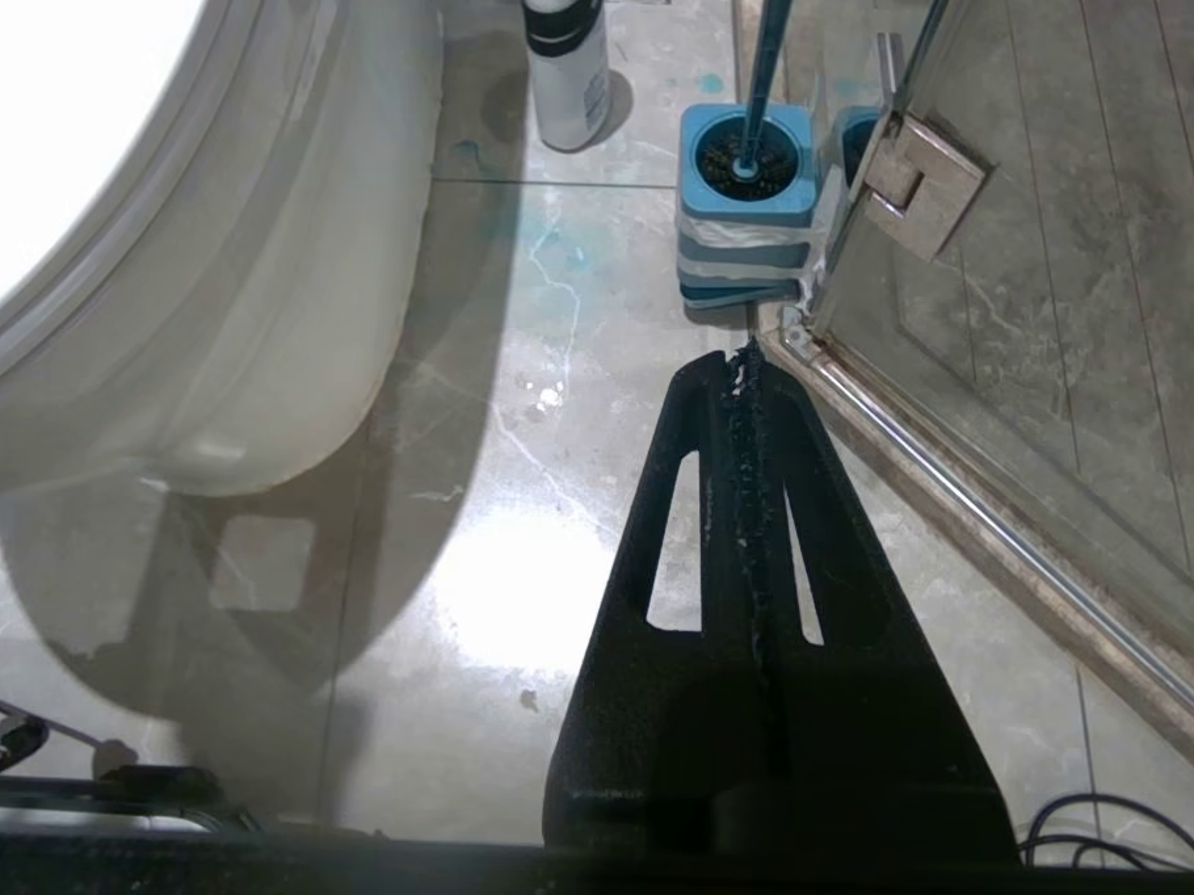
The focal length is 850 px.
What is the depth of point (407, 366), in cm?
75.1
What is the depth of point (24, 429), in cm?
28.8
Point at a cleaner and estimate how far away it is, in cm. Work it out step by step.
Location: (564, 57)
Edge pixels: (528, 52), (606, 49)
Size in pixels = sqrt((606 - 528)**2 + (52 - 49)**2) = 78 px
Real size ~ 6.7 cm
Depth = focal length * real size / size in pixels = 850 * 6.7 / 78 = 73.0 cm
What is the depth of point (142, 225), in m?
0.266
